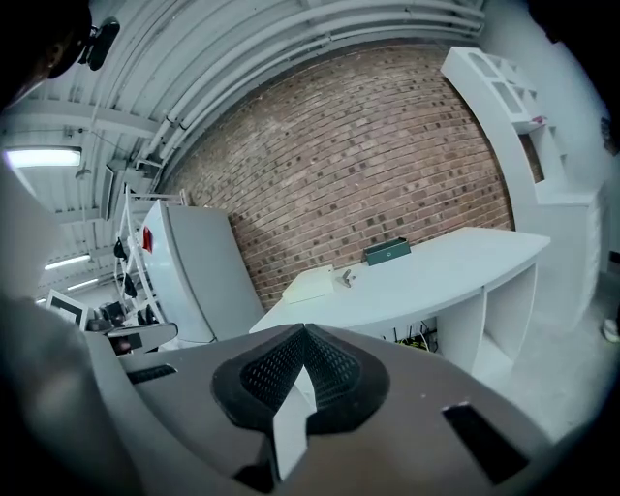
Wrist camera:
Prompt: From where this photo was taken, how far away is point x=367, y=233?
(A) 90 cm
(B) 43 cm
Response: (A)

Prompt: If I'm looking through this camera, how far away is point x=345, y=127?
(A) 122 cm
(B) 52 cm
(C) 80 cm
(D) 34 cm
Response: (C)

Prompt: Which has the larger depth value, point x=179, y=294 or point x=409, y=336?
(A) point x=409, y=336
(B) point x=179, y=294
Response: (A)

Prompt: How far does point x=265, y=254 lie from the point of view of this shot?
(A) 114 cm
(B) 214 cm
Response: (A)

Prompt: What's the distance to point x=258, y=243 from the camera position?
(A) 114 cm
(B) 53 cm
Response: (A)

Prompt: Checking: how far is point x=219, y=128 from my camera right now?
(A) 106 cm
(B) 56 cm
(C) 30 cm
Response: (A)

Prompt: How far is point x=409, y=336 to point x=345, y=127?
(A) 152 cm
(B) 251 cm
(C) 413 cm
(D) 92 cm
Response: (A)

